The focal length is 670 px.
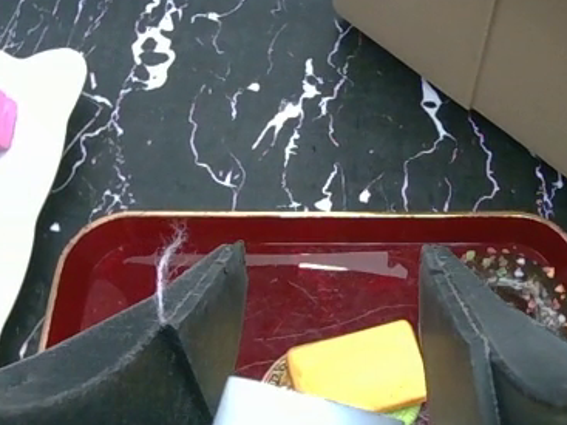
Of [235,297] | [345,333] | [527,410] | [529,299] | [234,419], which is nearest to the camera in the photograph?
[527,410]

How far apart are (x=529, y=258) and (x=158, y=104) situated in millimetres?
213

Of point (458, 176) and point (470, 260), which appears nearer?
point (470, 260)

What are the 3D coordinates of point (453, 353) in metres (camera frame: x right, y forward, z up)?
(0.025, 0.095, -0.020)

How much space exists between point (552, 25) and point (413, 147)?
0.115 m

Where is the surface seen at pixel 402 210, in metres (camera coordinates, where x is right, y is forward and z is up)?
(0.061, 0.334, 0.001)

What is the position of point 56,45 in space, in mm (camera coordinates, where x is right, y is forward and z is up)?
(-130, 399, 97)

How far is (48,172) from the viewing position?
340 mm

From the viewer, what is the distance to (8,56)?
1.208 feet

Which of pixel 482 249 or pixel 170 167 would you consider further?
pixel 170 167

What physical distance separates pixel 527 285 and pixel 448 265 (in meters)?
0.170

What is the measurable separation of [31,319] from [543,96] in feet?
0.839

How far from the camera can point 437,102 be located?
35.9cm

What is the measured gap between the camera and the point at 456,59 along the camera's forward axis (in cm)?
31.6

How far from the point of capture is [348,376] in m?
0.280

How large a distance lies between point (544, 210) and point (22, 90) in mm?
277

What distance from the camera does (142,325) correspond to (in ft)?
0.329

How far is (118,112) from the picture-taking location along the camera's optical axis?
376 millimetres

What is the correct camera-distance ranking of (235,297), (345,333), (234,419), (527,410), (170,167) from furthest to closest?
(170,167) → (345,333) → (235,297) → (234,419) → (527,410)

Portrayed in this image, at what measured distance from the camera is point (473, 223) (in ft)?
1.011

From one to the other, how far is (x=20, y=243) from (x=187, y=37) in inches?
5.85

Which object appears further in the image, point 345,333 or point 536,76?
point 345,333

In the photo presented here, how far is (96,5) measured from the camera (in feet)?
1.344
